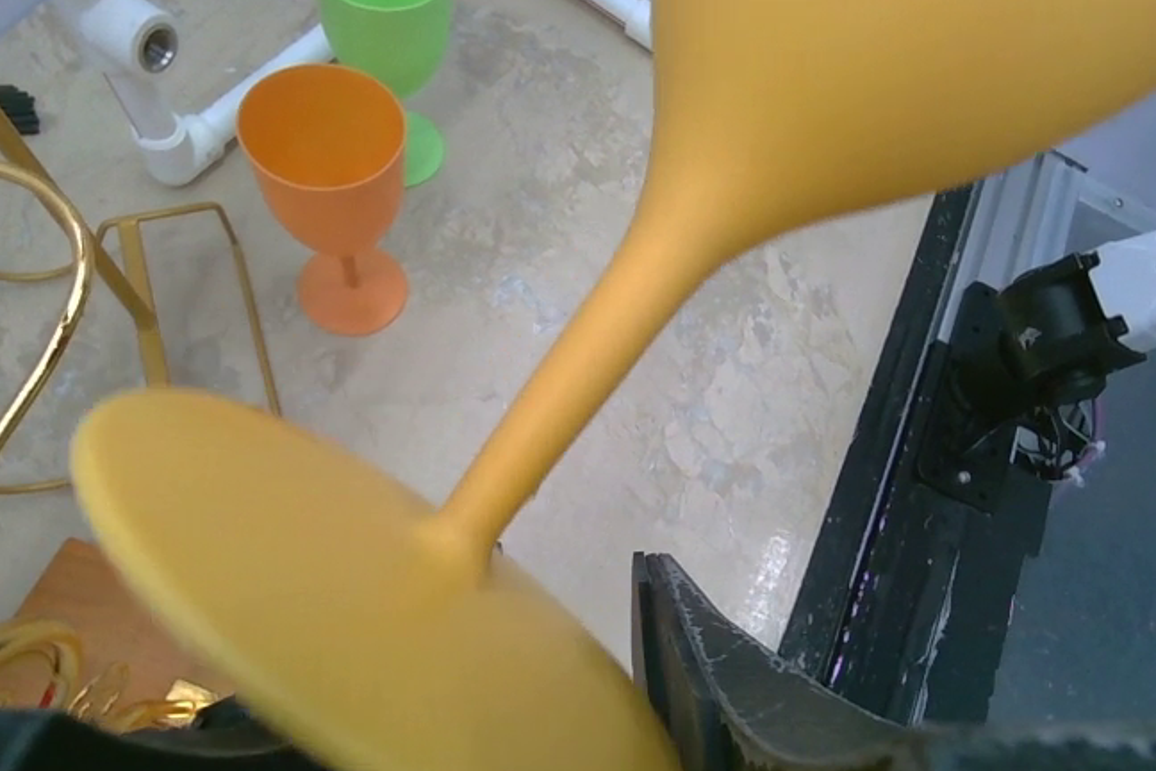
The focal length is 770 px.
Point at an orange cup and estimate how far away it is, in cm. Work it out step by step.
Location: (322, 129)
Edge pixels: (267, 200), (401, 199)
Size in the image = √((401 − 267)² + (200 − 199)²) = 134 px
Real size ≈ 6.9 cm
Depth = focal length × real size ÷ size in the image = 770 × 6.9 ÷ 134 = 39.6 cm
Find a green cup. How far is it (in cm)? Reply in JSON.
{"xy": [400, 43], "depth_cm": 46.1}
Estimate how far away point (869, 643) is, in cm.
52.7
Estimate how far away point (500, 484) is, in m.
0.107
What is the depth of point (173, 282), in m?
0.519
